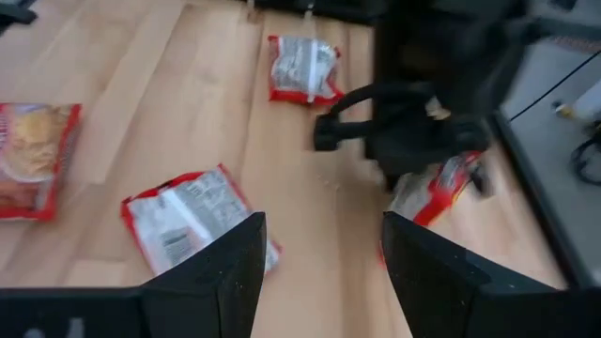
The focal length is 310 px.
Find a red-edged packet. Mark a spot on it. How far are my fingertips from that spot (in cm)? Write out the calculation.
Where the fingertips would meet: pixel (328, 223), depth ≈ 10.9 cm
Red-edged packet: pixel (184, 212), depth ≈ 28.0 cm
Forward = object depth − fingertip depth = 28.0 − 10.9 = 17.1 cm
Right of the fingertips ≈ -11.5 cm
Down from the fingertips ≈ 2.0 cm
Total distance = √(forward² + right² + down²) = √(17.1² + (-11.5)² + 2.0²) = 20.7 cm
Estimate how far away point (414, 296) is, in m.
0.082
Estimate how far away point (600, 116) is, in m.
2.046
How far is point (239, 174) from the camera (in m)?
0.354
